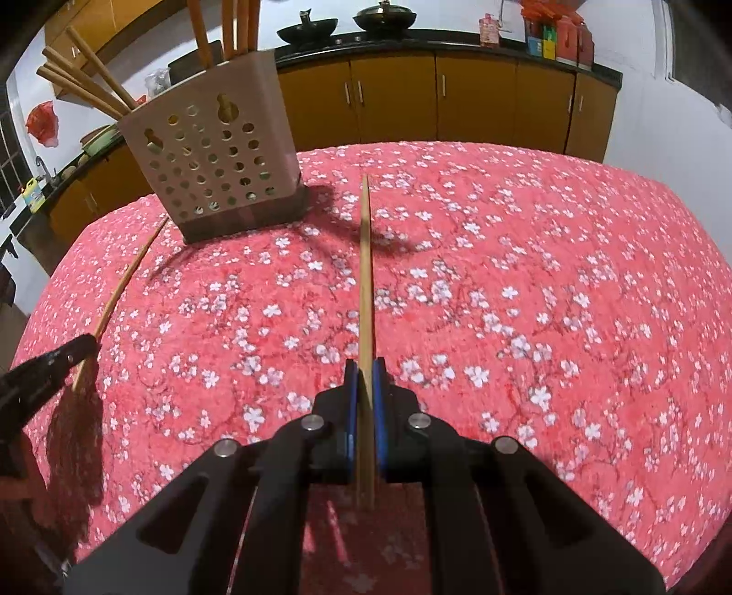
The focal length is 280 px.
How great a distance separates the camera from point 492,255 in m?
0.18

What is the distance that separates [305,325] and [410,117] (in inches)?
51.27

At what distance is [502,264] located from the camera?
0.560 ft

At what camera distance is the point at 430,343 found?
142 millimetres

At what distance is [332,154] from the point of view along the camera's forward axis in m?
0.30

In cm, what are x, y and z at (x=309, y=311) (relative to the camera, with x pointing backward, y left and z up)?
(-16.3, 3.2, -0.8)

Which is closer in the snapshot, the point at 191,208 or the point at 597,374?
the point at 597,374

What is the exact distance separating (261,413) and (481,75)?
1.45 meters

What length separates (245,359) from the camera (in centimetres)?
14.7

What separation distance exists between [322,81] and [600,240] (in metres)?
1.24

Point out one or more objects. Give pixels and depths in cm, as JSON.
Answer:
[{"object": "holder", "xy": [215, 170], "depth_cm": 17.9}]

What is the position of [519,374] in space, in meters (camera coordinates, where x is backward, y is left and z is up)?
(-0.124, -0.078, -0.038)

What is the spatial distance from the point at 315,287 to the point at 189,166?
0.14m

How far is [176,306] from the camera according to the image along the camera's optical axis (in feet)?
0.59

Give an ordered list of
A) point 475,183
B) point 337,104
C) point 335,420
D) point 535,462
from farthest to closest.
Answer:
point 337,104
point 475,183
point 335,420
point 535,462

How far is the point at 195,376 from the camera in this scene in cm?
14.2

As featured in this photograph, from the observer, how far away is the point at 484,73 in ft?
2.91

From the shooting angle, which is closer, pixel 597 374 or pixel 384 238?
pixel 597 374
